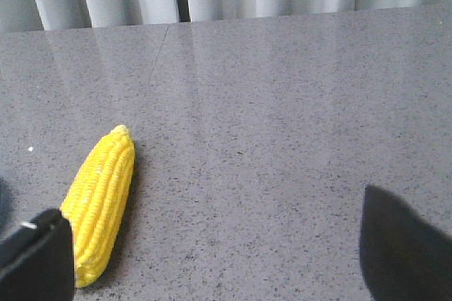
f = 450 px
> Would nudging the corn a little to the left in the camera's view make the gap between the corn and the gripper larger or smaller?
larger
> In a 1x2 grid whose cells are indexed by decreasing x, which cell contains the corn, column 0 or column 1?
column 1
